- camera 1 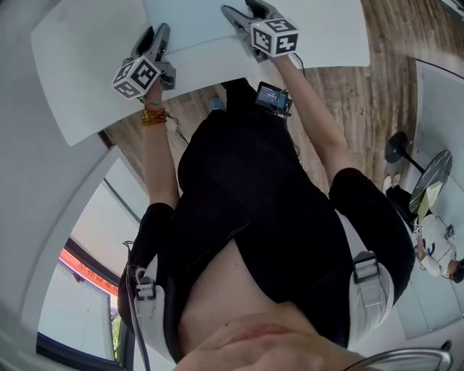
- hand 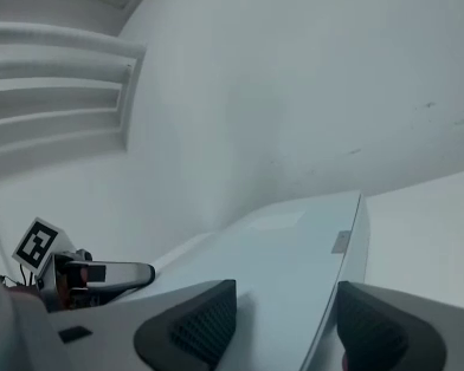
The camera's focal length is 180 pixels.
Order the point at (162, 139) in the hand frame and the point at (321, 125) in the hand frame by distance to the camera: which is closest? The point at (321, 125) in the hand frame.
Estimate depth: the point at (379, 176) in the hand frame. 42.5 centimeters.
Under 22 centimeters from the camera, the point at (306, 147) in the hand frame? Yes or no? No.
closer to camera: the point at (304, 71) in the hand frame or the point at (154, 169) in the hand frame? The point at (304, 71) in the hand frame.
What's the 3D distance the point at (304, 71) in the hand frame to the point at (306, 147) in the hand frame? 25.4 centimeters.
